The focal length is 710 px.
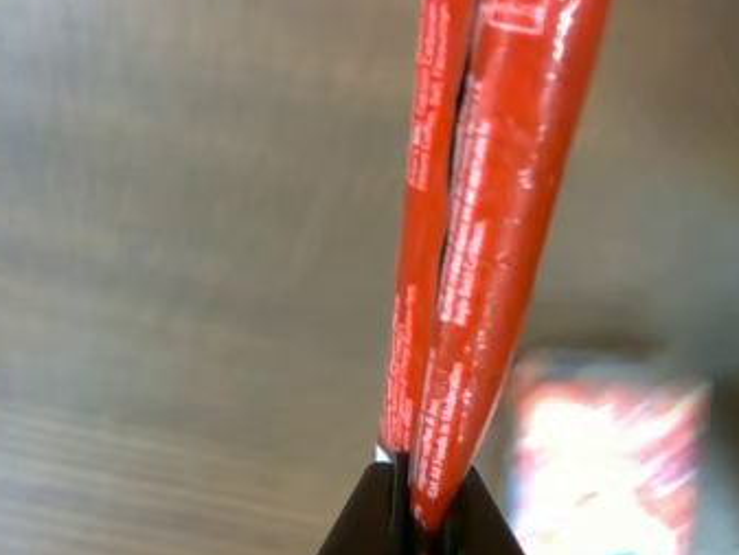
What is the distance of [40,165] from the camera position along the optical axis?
0.734 feet

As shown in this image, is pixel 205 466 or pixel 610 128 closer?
pixel 610 128

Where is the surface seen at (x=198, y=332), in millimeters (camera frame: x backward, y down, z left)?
(-239, 18, 55)

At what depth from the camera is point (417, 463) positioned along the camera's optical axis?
0.08 metres

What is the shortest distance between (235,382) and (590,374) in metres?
0.12

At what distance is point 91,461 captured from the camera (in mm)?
257

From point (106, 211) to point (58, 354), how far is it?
53mm

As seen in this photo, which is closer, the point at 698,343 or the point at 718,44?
the point at 718,44

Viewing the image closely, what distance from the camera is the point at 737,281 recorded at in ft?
0.73

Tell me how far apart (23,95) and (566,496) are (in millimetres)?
217

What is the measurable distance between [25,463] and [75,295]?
0.221ft

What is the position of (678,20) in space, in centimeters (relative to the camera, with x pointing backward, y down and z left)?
(-19.9, -7.6, -9.1)

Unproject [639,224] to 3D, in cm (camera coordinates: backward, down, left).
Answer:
(-21.9, -1.7, -8.6)

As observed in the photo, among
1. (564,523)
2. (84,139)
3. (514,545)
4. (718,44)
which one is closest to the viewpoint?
(514,545)

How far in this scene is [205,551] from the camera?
0.27m

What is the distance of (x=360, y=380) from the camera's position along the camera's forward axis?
0.24 meters

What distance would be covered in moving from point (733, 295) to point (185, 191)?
17.9 centimetres

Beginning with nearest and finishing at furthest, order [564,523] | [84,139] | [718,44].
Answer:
1. [718,44]
2. [84,139]
3. [564,523]

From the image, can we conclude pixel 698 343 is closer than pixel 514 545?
No

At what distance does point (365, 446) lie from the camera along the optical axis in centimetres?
25.0

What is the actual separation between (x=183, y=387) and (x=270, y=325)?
0.124 ft

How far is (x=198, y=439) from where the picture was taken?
252 mm

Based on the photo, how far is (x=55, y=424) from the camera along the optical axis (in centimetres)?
25.3
